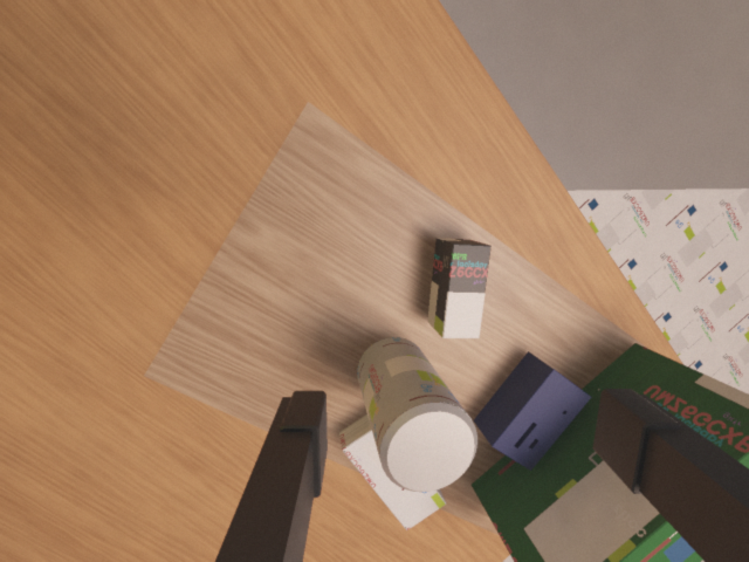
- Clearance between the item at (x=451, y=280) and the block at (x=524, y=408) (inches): 3.2
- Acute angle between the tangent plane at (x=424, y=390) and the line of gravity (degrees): 0
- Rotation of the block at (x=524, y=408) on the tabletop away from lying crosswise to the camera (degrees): 53
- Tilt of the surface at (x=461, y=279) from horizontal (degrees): 0
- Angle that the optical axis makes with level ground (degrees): 74
